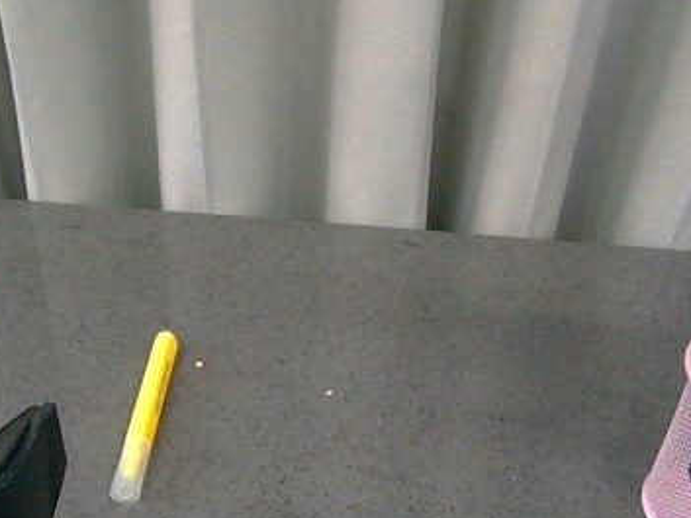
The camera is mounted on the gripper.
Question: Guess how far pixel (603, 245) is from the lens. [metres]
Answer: 0.690 metres

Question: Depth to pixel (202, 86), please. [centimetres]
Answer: 61.1 centimetres

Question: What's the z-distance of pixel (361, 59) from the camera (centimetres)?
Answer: 61.0 centimetres

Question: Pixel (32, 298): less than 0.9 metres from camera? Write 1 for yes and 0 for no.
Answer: 1

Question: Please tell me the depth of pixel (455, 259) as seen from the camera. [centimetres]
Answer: 64.9 centimetres

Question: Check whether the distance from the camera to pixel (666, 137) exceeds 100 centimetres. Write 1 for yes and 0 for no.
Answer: 0

